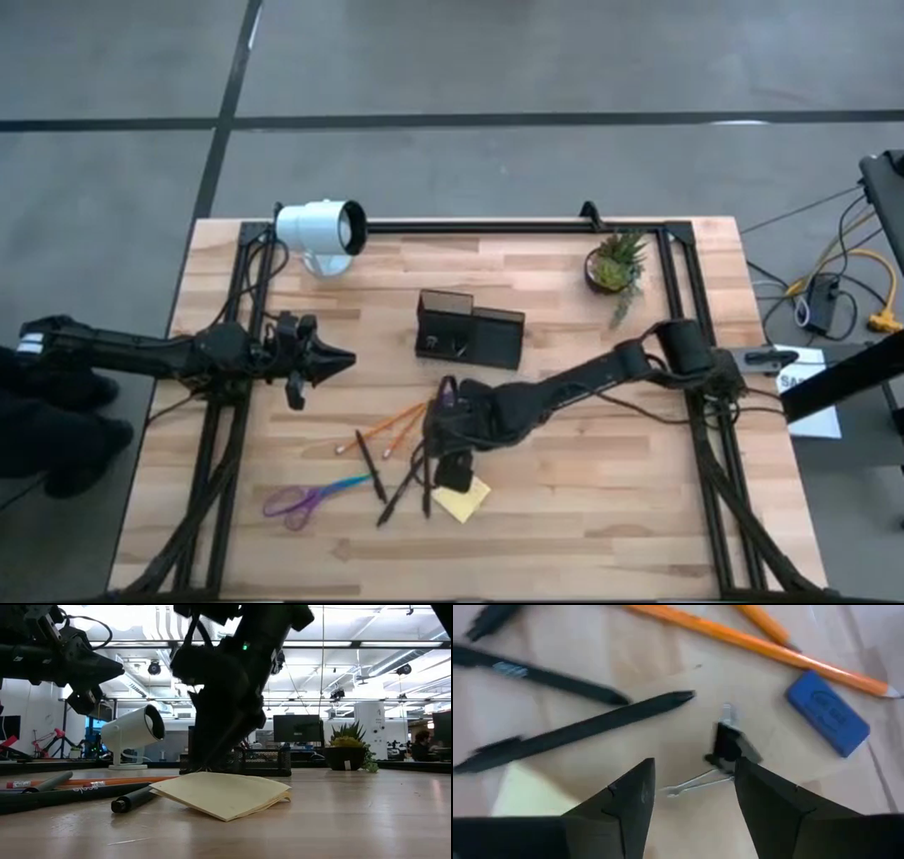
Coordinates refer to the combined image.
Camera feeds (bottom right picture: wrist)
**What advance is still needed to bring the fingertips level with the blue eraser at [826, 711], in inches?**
Roughly 1.2 inches ahead of the tips.

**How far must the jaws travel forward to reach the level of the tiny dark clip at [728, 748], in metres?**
Close to 0.022 metres.

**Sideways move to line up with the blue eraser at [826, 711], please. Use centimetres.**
Just about 7.5 centimetres right.

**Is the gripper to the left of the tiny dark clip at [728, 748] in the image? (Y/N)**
Y.

